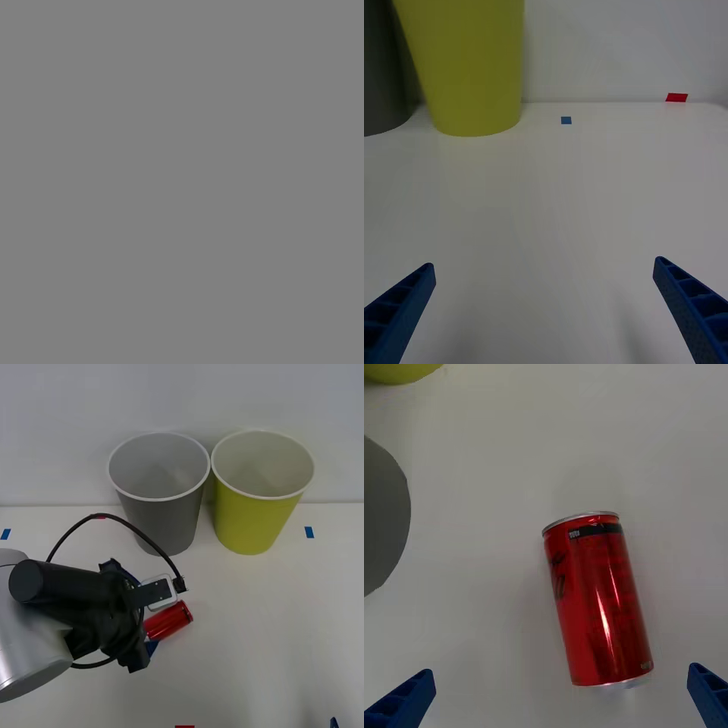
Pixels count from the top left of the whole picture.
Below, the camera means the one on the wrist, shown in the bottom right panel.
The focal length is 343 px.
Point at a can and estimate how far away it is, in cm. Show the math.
Pixel: (599, 599)
Endpoints: (579, 514), (614, 684)
Size in pixels = √((614 - 579)² + (684 - 514)²) = 174 px
Actual size ≈ 10.0 cm
Depth = focal length · actual size / size in pixels = 343 · 10.0 / 174 = 19.7 cm
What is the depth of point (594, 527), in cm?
20.3
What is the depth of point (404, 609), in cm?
29.1
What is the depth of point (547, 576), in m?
0.259
